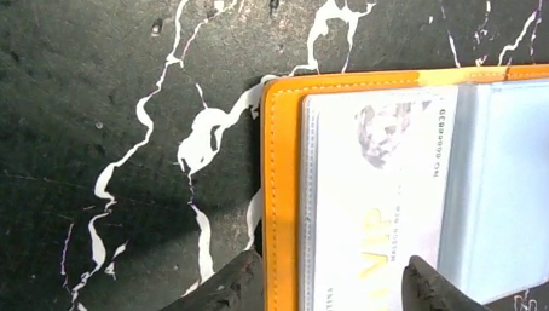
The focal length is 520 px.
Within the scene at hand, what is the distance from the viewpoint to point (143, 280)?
0.162 m

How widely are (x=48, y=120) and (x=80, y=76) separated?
14 mm

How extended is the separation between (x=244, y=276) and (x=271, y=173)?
0.047 metres

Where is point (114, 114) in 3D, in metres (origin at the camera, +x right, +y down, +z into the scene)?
(-0.042, -0.011, 0.147)

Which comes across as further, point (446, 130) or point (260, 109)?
point (446, 130)

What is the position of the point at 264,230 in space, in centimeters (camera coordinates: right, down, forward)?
(-0.3, 2.4, 16.9)

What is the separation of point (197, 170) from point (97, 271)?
4.1cm

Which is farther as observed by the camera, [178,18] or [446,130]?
[446,130]

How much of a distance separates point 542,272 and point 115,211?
187mm

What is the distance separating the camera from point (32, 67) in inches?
5.40

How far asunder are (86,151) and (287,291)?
0.254 feet

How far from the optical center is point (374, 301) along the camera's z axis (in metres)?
0.189

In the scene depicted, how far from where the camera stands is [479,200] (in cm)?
19.7

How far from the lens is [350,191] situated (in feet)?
0.564

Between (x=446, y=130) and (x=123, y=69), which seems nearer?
(x=123, y=69)

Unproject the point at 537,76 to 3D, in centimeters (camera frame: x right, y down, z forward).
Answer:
(10.4, -3.1, 19.8)

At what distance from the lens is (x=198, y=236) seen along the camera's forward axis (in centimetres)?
16.5

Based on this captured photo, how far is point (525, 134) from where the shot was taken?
0.647 ft

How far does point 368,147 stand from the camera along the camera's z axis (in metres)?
0.170

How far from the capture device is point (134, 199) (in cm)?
15.5

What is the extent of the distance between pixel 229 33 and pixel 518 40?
11.7 centimetres
